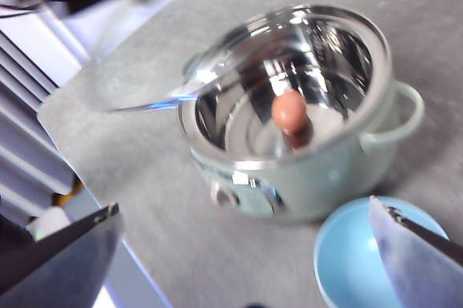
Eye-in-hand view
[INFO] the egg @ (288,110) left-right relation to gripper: right
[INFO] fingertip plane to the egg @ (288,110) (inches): 11.5
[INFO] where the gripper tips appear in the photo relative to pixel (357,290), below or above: above
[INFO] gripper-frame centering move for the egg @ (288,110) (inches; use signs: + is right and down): [1.8, 1.7]
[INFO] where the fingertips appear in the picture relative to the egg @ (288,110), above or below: below
